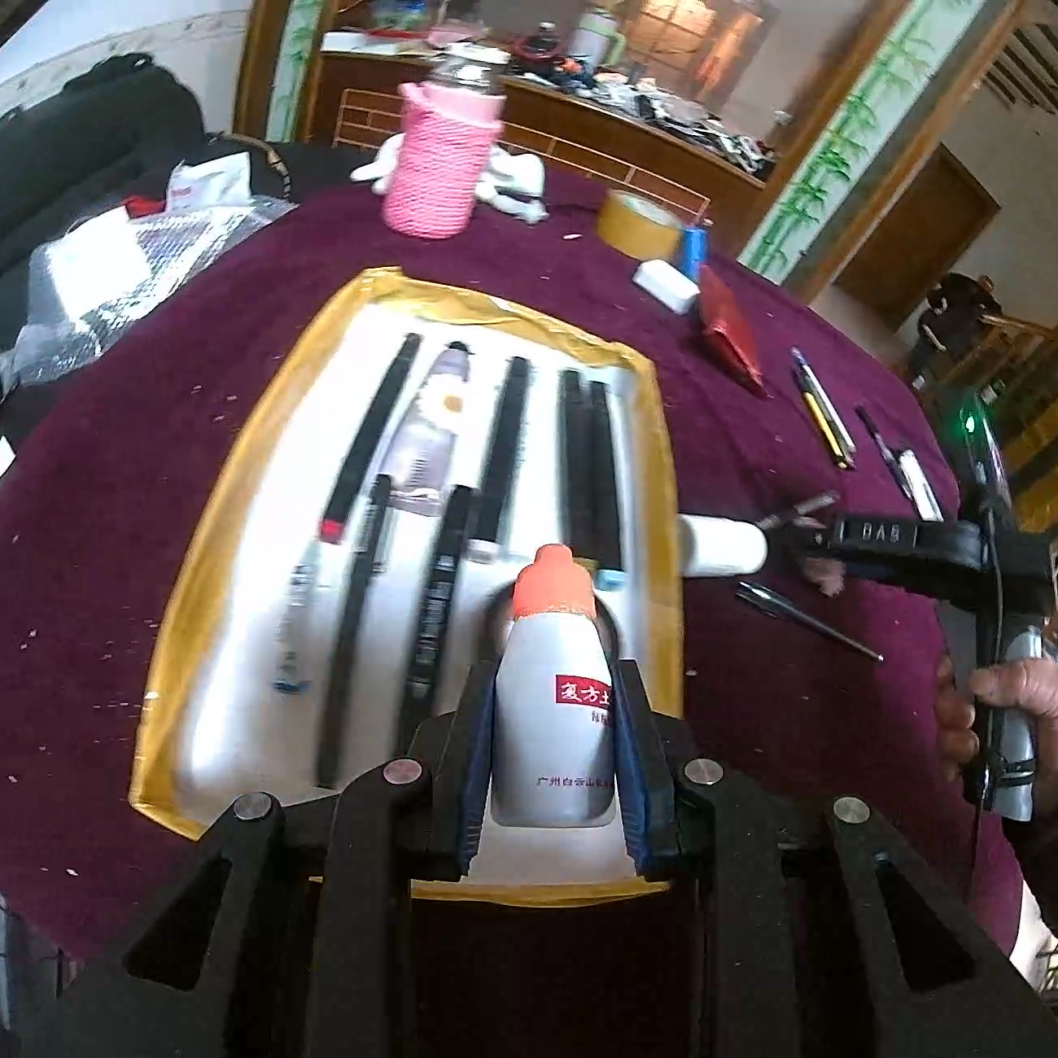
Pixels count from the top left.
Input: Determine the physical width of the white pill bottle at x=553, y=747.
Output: Approximately 0.025 metres.
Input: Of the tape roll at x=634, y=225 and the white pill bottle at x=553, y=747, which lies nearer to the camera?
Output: The white pill bottle sits closer.
